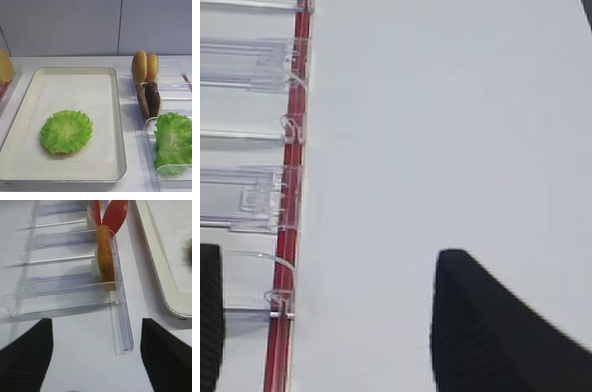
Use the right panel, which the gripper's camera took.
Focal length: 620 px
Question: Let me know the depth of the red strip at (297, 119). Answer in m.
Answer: Close to 0.366 m.

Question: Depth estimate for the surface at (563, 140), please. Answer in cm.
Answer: Approximately 38.7 cm.

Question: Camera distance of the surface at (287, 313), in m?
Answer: I'd estimate 0.299 m.

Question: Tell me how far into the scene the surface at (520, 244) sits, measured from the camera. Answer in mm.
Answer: Looks like 340 mm.

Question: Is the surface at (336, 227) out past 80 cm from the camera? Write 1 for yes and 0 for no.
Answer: 0

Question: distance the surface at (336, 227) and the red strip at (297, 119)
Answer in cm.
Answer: 7.7 cm or so.

